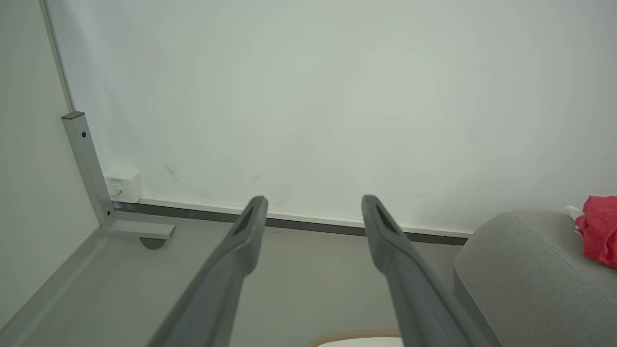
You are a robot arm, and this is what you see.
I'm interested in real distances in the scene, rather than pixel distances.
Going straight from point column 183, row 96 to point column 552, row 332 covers 37 in.
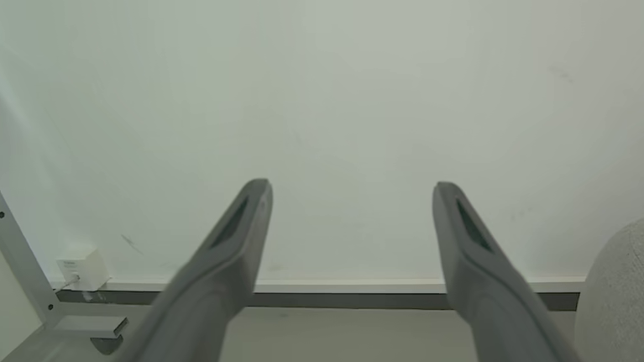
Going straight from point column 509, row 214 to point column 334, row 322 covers 16 in.
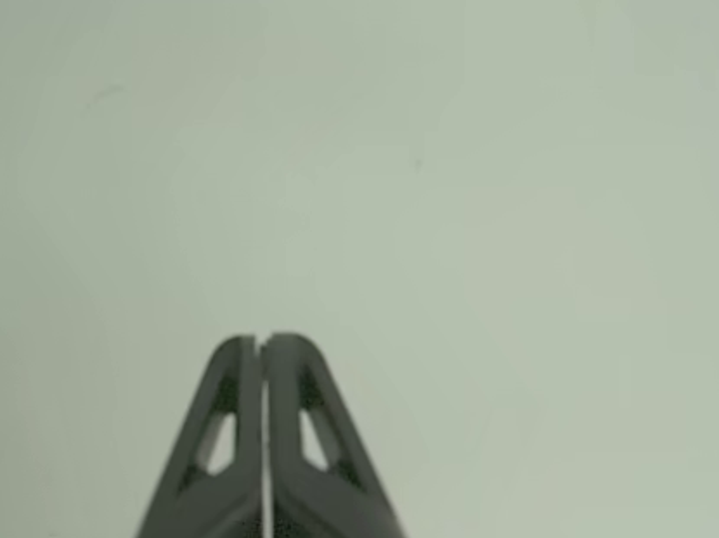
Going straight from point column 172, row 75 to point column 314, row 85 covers 4 in.
